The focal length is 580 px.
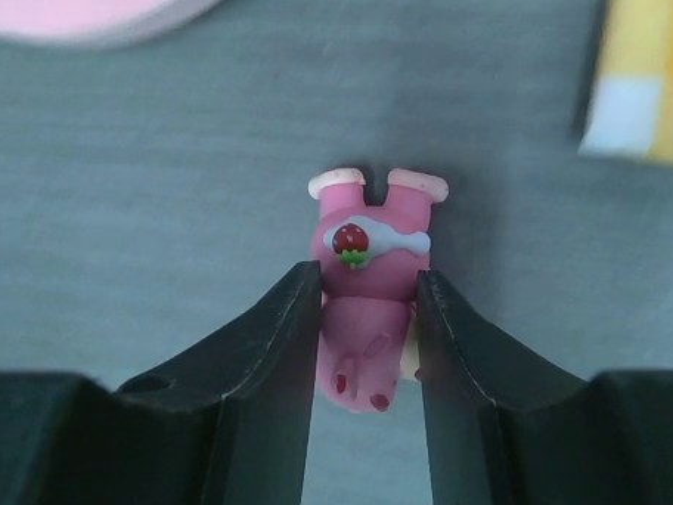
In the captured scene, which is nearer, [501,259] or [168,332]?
[501,259]

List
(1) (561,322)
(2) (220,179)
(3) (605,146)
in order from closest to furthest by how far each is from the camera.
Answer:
(3) (605,146) < (1) (561,322) < (2) (220,179)

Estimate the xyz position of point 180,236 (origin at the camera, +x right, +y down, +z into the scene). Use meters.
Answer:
(-0.051, -0.005, 0.194)

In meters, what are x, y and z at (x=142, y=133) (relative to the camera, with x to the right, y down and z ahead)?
(-0.064, -0.039, 0.192)

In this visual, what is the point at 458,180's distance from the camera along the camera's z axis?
161 mm

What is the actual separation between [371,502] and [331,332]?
7.5 centimetres

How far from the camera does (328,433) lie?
0.189m

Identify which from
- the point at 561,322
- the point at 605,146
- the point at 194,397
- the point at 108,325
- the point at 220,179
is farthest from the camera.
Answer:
the point at 108,325

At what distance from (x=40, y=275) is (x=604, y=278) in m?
0.190

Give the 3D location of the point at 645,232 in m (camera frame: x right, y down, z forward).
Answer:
(0.082, -0.005, 0.148)

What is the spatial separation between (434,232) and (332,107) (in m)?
0.048

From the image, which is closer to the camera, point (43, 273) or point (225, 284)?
point (225, 284)

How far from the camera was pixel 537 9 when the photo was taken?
0.480 feet

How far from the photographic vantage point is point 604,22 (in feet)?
0.464

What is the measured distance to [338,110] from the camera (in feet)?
0.554

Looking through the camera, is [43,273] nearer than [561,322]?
No

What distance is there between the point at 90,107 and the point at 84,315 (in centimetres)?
7.3

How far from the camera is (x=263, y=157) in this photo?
179 millimetres

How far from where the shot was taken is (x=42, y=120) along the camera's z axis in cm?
20.4

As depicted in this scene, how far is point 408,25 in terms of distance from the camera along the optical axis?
0.518 feet

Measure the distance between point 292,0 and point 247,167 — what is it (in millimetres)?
52

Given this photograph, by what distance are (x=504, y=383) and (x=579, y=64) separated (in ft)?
0.349

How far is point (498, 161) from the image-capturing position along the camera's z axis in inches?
6.17
